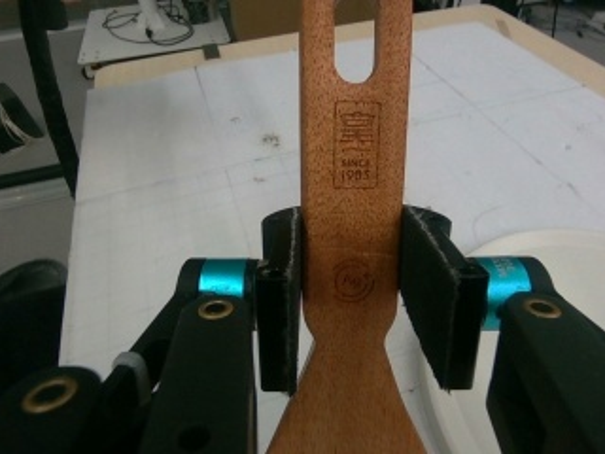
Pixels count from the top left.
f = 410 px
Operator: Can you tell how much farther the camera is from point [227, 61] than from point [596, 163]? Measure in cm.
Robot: 16.2
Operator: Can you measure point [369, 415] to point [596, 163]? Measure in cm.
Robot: 34.9
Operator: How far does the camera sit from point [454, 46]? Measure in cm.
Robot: 50.2
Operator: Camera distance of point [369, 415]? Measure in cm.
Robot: 9.0
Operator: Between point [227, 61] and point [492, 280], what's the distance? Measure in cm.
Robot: 49.0
